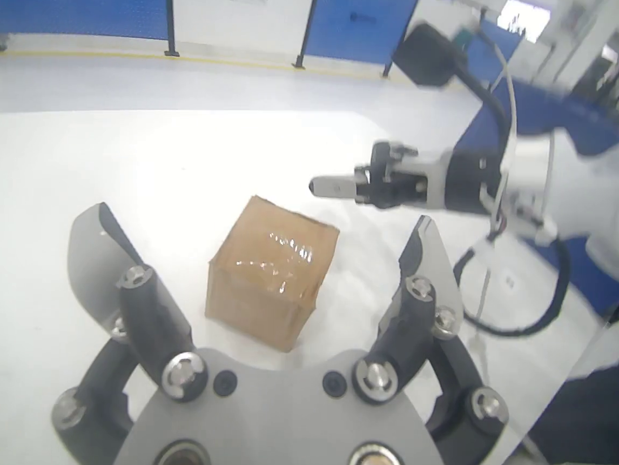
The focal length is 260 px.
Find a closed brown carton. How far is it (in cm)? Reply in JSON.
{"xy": [265, 292], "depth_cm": 16.6}
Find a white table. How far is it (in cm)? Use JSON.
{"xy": [54, 163], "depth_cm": 32.0}
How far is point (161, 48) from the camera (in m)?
2.553
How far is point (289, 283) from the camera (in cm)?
16.8
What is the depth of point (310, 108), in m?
2.387
